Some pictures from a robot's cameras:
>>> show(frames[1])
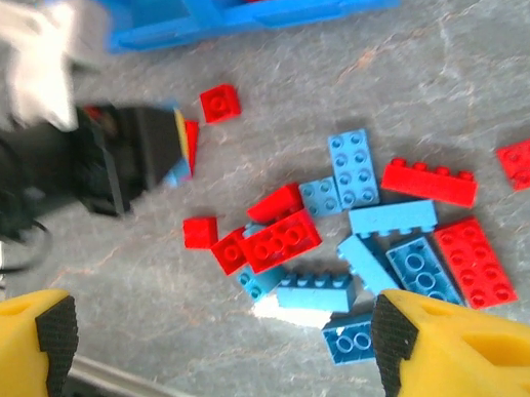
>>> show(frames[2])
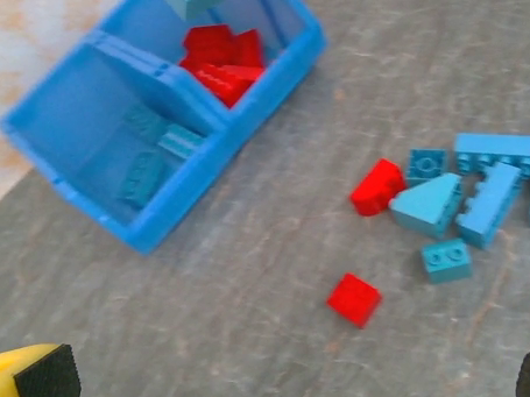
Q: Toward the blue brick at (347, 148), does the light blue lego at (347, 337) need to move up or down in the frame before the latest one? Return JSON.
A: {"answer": "up"}
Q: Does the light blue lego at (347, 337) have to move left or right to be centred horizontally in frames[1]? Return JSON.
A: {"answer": "left"}
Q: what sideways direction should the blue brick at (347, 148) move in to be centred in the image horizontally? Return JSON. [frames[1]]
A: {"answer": "left"}
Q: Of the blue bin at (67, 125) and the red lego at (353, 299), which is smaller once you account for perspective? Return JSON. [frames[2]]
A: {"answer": "red lego"}
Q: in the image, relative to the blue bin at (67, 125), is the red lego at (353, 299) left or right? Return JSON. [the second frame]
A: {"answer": "right"}
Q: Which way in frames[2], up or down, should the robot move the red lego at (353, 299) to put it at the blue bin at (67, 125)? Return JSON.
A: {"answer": "up"}
